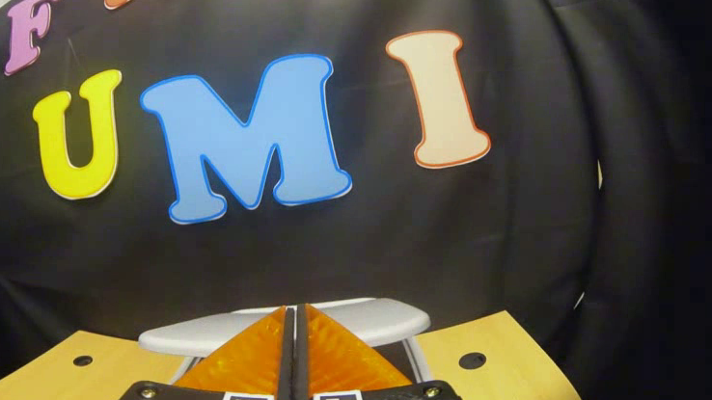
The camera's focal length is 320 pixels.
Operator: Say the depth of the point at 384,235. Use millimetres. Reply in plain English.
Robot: In this image, the depth of the point at 384,235 is roughly 560 mm.
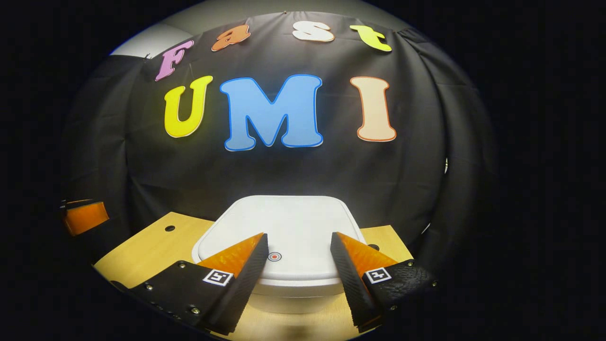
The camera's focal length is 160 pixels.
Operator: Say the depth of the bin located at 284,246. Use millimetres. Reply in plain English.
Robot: In this image, the depth of the bin located at 284,246 is roughly 157 mm.
